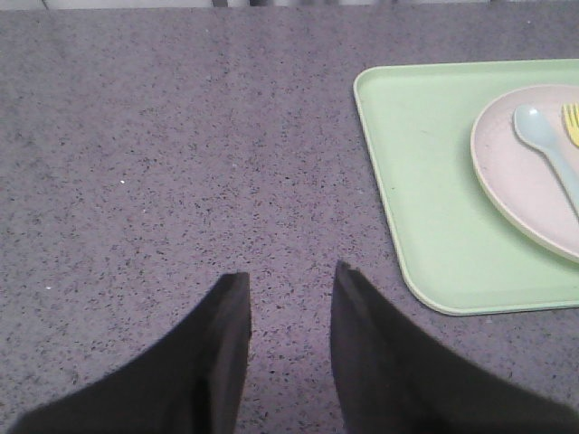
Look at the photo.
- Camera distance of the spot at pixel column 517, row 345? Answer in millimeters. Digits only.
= 296
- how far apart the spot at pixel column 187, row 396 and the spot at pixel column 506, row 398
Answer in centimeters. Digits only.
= 5
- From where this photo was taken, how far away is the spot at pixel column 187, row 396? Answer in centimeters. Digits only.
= 7
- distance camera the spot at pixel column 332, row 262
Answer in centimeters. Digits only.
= 33
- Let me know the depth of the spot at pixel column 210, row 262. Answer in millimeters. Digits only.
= 329
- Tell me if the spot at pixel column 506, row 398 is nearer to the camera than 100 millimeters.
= Yes
